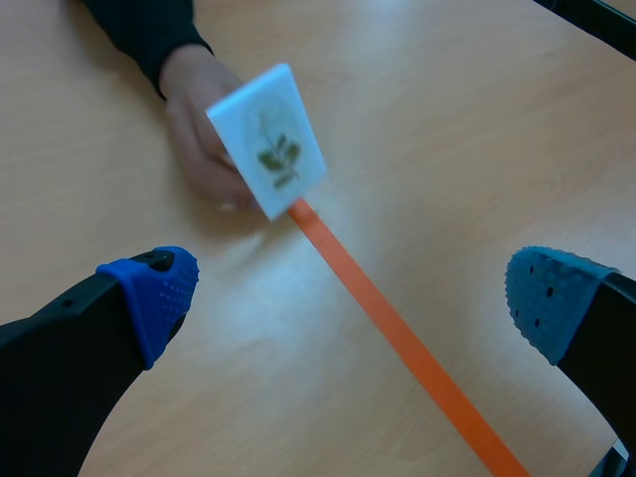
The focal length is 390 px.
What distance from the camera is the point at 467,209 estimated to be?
337 millimetres

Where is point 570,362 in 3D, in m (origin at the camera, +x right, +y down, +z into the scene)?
(0.057, 0.027, 0.089)

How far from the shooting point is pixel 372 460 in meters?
0.229

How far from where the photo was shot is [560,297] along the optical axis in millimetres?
89

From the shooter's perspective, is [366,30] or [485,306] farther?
[366,30]

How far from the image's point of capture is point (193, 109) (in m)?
0.279

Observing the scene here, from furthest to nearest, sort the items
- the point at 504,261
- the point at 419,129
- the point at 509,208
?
the point at 419,129
the point at 509,208
the point at 504,261

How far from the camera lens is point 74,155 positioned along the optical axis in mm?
315

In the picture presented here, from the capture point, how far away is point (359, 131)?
14.57 inches

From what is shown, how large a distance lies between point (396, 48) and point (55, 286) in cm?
41.3

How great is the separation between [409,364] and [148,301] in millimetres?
208

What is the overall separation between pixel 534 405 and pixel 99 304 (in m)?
0.275

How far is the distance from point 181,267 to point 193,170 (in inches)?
7.78

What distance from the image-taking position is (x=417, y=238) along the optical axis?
315mm

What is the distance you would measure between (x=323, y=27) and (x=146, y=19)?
0.679 feet

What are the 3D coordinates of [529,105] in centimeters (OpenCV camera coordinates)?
(22.7, -15.3, 42.3)

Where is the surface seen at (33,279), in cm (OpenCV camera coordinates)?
(-19.3, 2.3, 25.9)

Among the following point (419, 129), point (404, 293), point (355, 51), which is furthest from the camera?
point (355, 51)

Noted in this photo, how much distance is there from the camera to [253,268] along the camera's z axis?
0.284m

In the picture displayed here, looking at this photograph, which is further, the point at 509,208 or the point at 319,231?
the point at 509,208

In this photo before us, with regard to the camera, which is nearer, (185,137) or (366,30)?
(185,137)

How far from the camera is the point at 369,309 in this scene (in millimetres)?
279

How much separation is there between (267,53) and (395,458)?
1.292 ft
